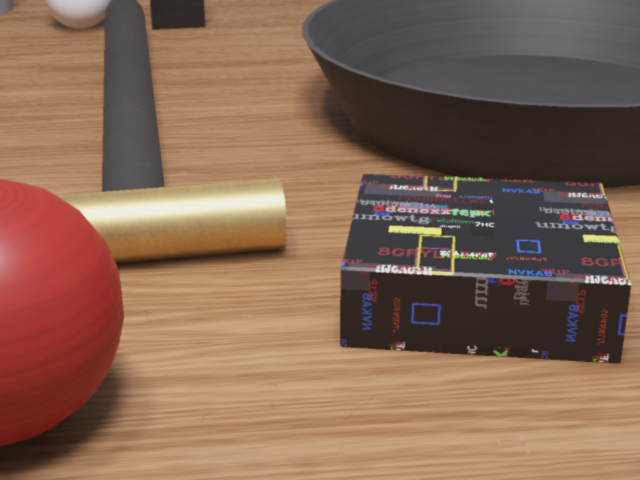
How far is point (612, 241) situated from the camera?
34.8cm

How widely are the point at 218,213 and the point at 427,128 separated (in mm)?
113

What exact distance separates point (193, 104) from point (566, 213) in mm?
256

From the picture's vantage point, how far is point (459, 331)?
0.338 meters

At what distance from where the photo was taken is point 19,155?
0.501 meters

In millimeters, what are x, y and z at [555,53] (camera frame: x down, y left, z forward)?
(-109, -137, 625)

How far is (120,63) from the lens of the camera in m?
0.545

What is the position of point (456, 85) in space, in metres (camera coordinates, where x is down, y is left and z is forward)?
(-0.083, -0.073, 0.578)

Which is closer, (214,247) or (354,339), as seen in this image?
(354,339)

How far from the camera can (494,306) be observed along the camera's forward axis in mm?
332

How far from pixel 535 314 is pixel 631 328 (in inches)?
1.75

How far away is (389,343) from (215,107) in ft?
0.828

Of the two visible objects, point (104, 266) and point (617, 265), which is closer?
point (104, 266)

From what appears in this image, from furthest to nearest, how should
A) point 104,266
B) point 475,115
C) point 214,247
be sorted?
point 475,115, point 214,247, point 104,266

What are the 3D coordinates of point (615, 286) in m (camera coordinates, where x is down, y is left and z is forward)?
(0.014, -0.089, 0.324)

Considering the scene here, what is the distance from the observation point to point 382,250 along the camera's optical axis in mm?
343

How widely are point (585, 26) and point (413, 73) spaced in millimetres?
109

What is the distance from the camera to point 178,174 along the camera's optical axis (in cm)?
47.8

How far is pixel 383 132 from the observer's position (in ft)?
1.592

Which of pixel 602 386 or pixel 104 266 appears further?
pixel 602 386

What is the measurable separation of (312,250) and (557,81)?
236 millimetres

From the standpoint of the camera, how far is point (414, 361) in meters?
0.339

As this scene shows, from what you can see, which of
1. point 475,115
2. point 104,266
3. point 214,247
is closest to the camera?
point 104,266
